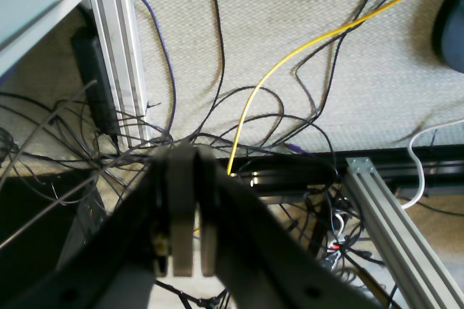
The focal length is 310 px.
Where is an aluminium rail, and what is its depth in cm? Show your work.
Position in the image: (398, 239)
Edge pixels: (400, 289), (441, 262)
Size in pixels = sqrt((441 - 400)**2 + (289 - 262)**2) = 49 px
Real size ~ 7.9 cm
Depth = focal length * real size / size in pixels = 310 * 7.9 / 49 = 50.0 cm
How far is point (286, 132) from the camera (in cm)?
68.6
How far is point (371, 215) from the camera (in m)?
0.594
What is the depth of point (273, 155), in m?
0.721
